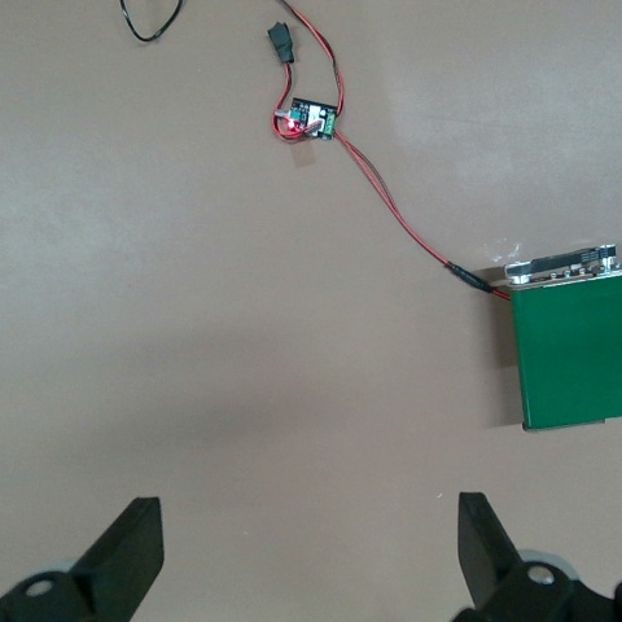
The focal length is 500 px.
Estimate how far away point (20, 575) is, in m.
0.66
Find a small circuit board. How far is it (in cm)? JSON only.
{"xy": [307, 113], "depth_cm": 53.0}
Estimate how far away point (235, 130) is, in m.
0.55
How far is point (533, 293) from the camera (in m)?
0.50
